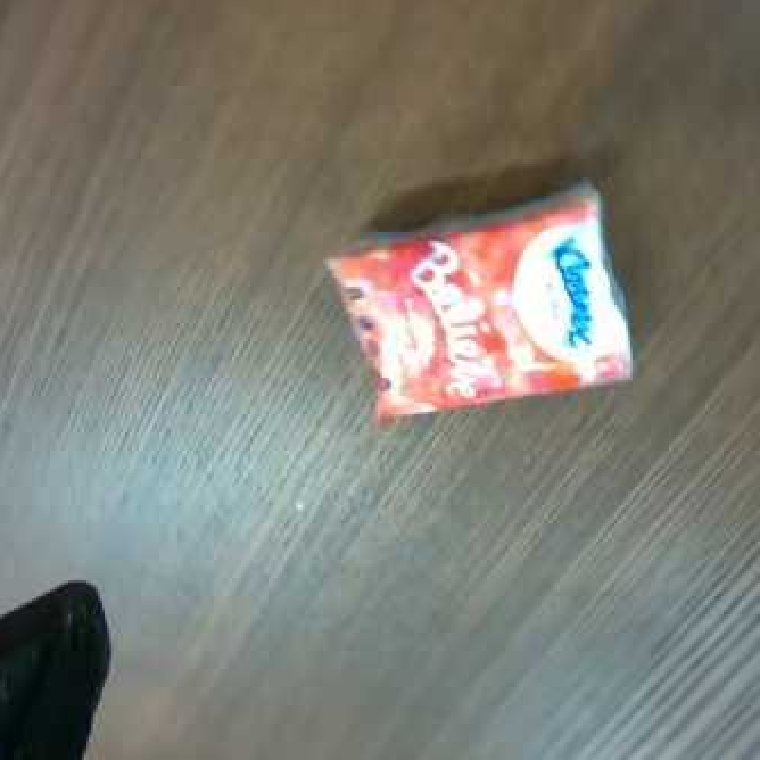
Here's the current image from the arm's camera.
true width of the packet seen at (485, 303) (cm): 6.7
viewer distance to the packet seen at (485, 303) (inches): 7.4
